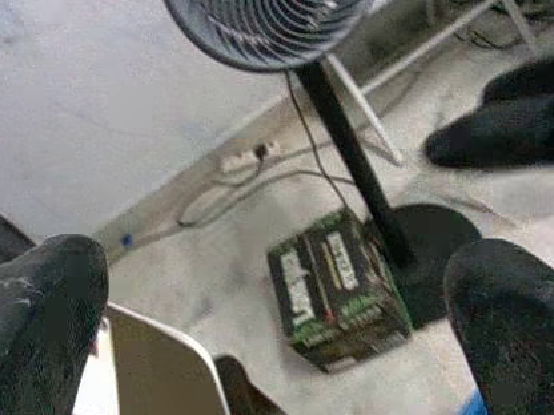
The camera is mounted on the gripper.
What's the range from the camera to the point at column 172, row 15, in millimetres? 582 mm
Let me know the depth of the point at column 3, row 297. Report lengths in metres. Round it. 0.07 m
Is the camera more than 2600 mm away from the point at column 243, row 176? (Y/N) N
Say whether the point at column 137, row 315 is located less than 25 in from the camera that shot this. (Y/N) Y
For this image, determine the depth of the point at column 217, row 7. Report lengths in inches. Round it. 23 in
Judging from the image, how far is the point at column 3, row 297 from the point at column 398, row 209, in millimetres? 1104 mm
